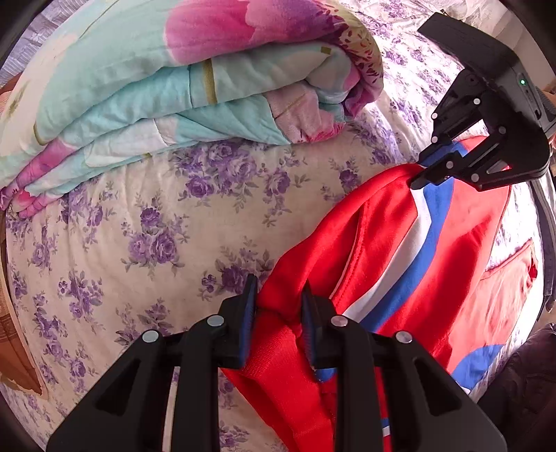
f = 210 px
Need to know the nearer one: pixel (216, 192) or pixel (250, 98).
pixel (250, 98)
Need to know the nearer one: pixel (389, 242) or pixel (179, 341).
pixel (179, 341)
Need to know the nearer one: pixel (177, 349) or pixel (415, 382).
pixel (415, 382)
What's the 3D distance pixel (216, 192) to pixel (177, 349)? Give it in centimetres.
11.4
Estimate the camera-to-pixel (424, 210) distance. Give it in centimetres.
16.6
